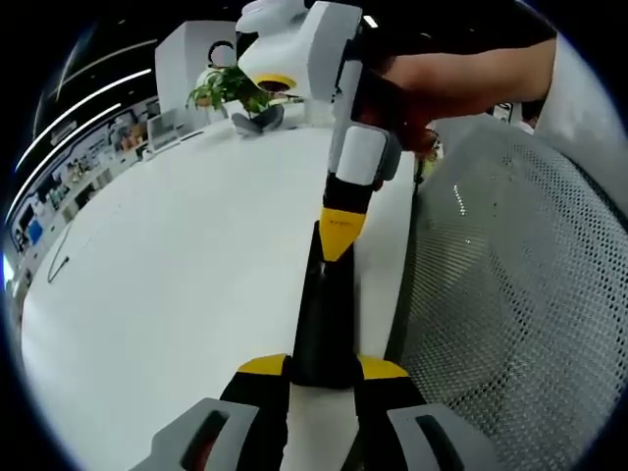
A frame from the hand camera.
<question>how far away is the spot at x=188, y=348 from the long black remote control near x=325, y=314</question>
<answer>around 0.110 m</answer>
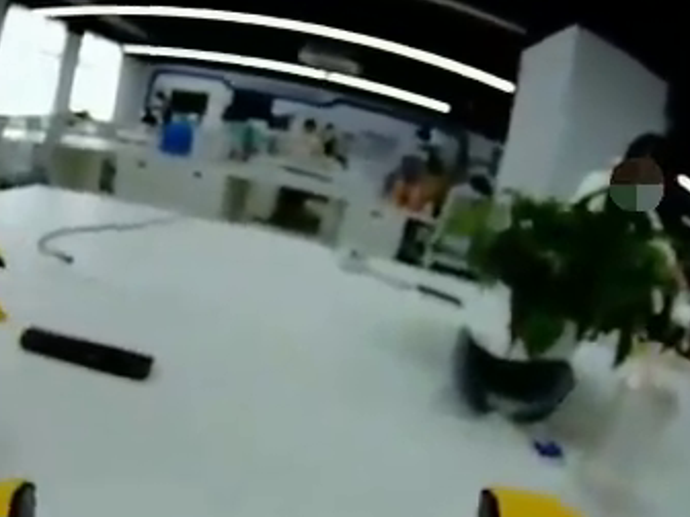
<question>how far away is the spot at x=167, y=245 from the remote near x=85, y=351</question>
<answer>around 0.470 m</answer>
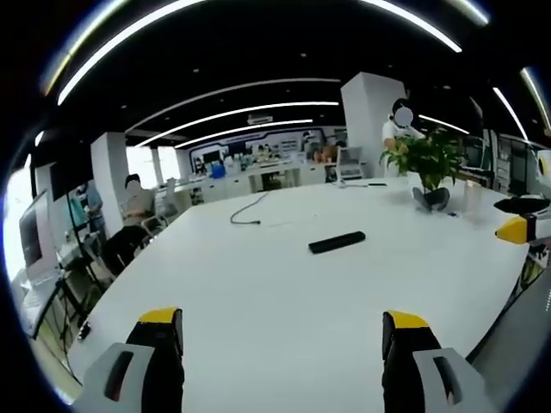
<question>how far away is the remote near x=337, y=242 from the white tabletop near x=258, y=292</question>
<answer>around 0.225 m</answer>
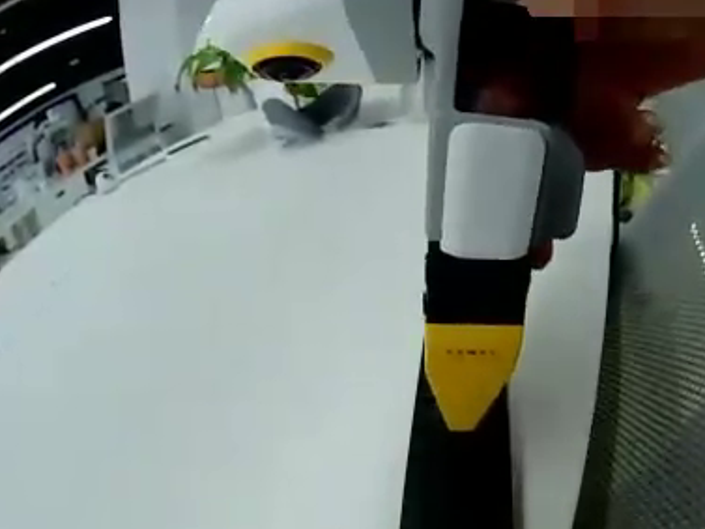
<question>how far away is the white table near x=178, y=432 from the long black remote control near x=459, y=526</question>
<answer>around 0.146 m</answer>
